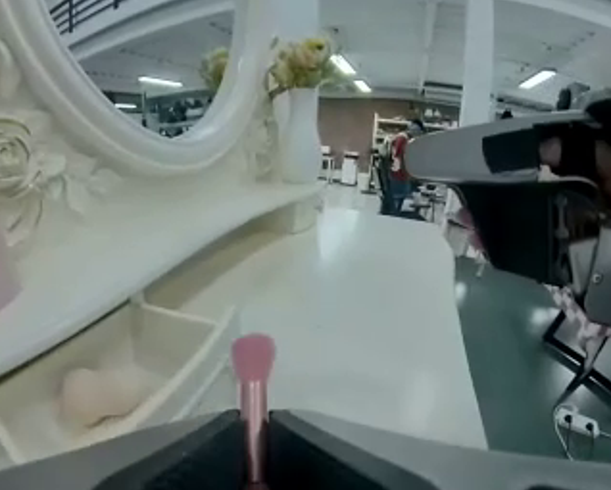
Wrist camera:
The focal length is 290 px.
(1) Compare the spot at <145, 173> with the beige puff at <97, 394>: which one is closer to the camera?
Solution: beige puff at <97, 394>
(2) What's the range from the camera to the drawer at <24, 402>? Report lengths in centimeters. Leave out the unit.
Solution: 11.3
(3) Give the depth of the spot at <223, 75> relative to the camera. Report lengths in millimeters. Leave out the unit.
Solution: 531
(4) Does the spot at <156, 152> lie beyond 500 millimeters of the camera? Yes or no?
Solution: No.
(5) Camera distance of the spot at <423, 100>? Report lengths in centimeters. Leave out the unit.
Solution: 467.1
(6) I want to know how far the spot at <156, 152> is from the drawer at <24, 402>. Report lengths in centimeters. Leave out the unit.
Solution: 30.5
